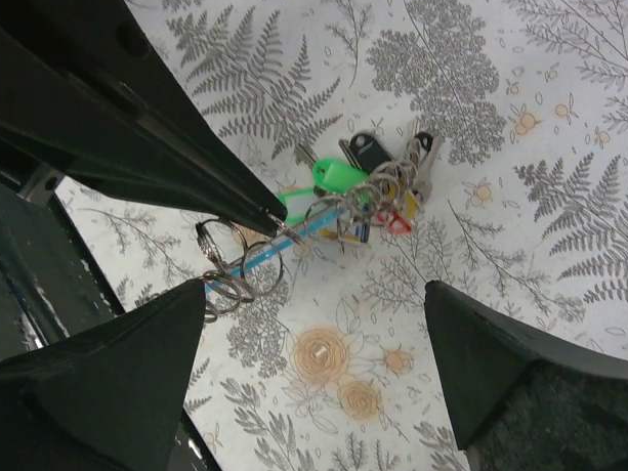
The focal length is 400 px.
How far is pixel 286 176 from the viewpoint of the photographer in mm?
296

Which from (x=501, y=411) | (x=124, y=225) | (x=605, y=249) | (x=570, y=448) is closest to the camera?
(x=570, y=448)

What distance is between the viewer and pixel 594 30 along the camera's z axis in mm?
279

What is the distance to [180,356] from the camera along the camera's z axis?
12.2 cm

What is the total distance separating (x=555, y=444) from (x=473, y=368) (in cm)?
3.5

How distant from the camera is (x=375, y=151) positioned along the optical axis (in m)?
0.286

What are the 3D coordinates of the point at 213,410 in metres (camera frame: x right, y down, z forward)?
(-0.074, 0.128, 0.292)

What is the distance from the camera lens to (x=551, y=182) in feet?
0.906

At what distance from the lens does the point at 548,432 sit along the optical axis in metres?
0.069

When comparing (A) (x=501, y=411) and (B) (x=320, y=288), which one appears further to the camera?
(B) (x=320, y=288)

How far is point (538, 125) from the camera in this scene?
27.9cm

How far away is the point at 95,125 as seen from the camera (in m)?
0.112

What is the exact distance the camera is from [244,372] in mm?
292

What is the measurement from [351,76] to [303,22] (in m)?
0.056

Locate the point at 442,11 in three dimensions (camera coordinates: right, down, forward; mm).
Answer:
(93, -163, 291)

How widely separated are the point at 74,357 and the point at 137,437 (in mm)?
31

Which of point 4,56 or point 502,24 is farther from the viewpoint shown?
point 502,24

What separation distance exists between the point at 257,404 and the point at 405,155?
21.0 cm

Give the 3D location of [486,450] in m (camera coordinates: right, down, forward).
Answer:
(0.041, 0.052, 0.095)

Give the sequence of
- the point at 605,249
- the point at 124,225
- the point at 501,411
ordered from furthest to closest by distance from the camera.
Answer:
the point at 124,225, the point at 605,249, the point at 501,411

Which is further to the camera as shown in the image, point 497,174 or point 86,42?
point 497,174

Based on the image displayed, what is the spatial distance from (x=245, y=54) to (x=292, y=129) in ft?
0.228

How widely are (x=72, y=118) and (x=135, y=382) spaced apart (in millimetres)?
71
